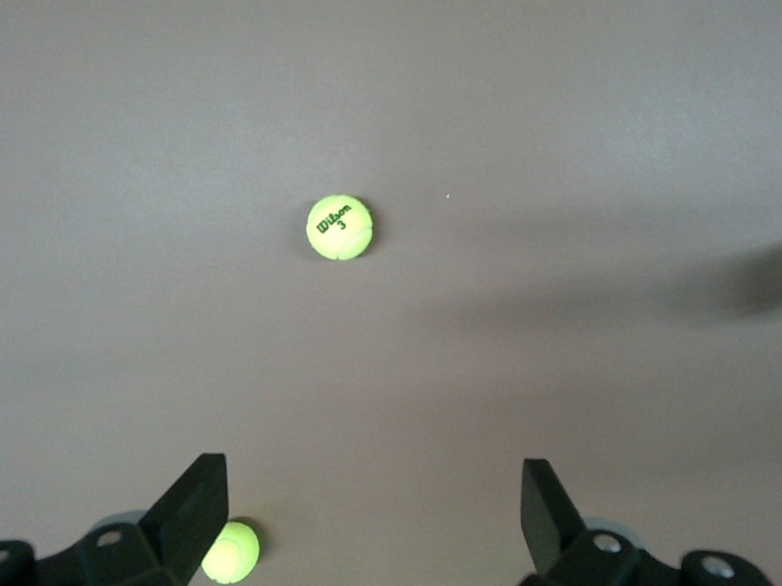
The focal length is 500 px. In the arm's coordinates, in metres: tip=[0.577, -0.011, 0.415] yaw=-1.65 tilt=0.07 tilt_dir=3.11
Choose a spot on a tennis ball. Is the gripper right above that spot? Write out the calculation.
Tennis ball: at (338, 227)
Where the gripper would land: (396, 295)
Error right in the picture ≈ -0.055 m
Error up in the picture ≈ 0.079 m
Picture right, in the arm's axes = (cos(yaw), sin(yaw)) = (cos(-1.65), sin(-1.65)) = (-0.079, -0.997)
Picture up, in the arm's axes = (-sin(yaw), cos(yaw)) = (0.997, -0.079)
Move = error right * picture right + error up * picture up = -0.055 * (-0.079, -0.997) + 0.079 * (0.997, -0.079) = (0.083, 0.049) m
New position = tip + move = (0.577, -0.011) + (0.083, 0.049) = (0.660, 0.038) m
Distance to move = sqrt(0.083^2 + 0.049^2) = 0.096 m
Lined up (within 0.02 m)? 0.096 >= 0.02, so no
